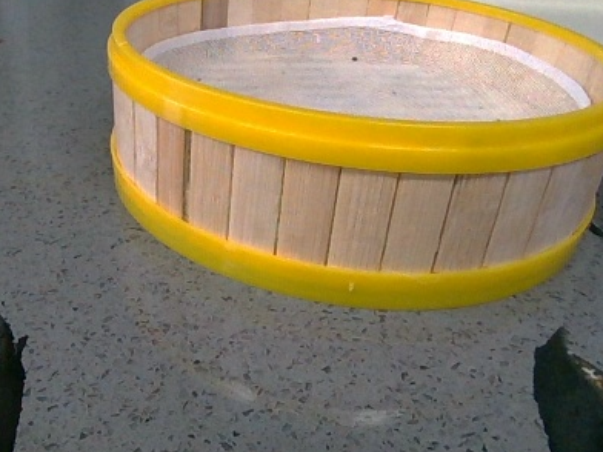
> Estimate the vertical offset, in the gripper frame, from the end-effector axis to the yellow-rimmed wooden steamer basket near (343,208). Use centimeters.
Down 2 centimeters
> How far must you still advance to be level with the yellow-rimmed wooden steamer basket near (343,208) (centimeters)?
10 centimeters
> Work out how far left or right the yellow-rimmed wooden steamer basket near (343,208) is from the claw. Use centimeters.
Right 3 centimeters
